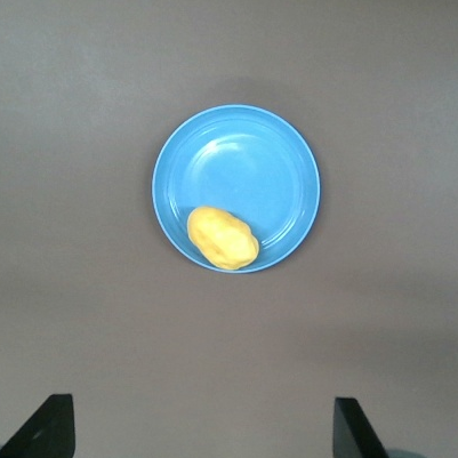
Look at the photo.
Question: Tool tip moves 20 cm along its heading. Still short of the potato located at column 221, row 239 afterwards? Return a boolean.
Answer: true

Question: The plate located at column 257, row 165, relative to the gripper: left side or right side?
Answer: right

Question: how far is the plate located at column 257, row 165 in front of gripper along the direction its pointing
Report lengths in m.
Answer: 0.384 m

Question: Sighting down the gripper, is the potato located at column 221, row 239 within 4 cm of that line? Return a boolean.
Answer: true

